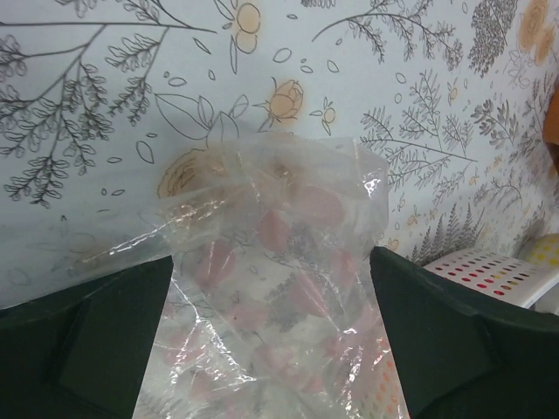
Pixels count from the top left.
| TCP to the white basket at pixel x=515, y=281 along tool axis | 1.7in. |
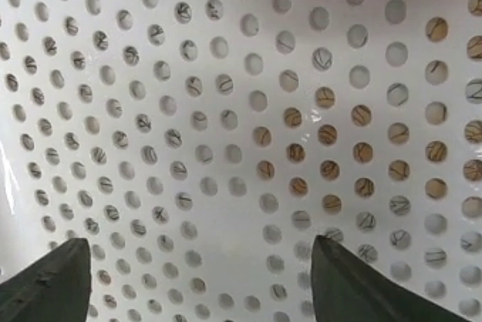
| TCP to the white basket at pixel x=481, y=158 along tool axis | 1.1in. |
